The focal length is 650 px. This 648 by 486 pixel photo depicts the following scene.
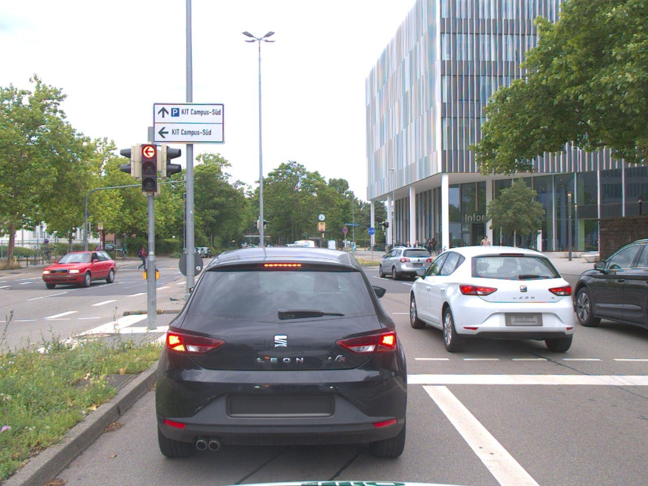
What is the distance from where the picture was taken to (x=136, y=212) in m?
70.7

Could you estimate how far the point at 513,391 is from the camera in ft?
24.7

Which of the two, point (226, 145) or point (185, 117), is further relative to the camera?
point (226, 145)

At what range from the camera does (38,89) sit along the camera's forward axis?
46.9 meters

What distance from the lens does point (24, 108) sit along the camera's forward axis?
4620 cm

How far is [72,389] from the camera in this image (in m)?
5.88

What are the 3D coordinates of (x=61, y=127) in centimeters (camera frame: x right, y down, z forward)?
(-1747, -732, 4338)

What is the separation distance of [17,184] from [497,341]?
1641 inches

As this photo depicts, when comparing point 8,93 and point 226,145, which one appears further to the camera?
point 8,93

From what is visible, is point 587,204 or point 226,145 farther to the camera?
point 587,204

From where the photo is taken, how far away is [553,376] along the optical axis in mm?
7544

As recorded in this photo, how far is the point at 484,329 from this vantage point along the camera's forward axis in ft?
27.0

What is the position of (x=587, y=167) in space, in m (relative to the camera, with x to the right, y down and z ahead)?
(26.90, -7.30, 66.92)

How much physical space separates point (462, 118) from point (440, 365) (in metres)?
60.9

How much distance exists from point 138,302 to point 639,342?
502 inches

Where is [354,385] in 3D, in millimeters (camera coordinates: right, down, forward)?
(191, 840, 4049)

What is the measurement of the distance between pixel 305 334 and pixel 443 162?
64.1 m

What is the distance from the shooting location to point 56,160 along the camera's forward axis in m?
42.9

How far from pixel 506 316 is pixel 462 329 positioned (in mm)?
794

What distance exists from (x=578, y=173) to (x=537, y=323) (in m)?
66.2

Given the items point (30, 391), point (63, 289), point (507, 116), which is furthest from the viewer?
point (63, 289)

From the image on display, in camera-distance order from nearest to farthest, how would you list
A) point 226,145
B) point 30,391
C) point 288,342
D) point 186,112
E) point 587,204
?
point 288,342 → point 30,391 → point 186,112 → point 226,145 → point 587,204

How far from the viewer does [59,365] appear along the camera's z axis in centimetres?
690
